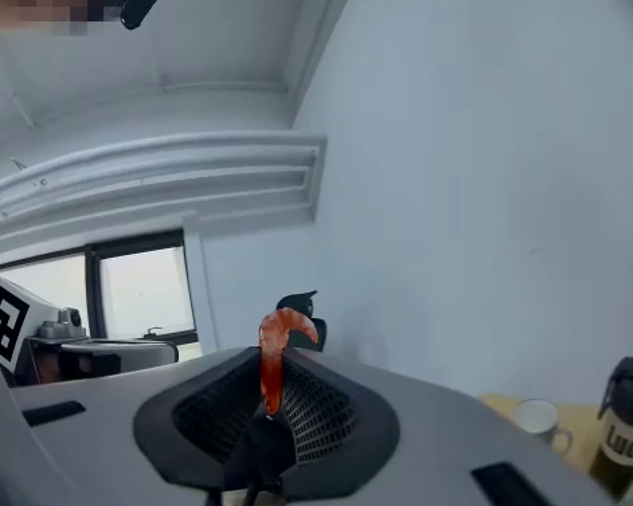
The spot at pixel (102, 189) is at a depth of 3 feet.
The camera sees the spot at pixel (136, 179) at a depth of 3 feet.
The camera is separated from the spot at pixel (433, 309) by 3 feet.
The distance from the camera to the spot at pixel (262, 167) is 5 feet.
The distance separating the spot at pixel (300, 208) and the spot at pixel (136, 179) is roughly 4 feet.
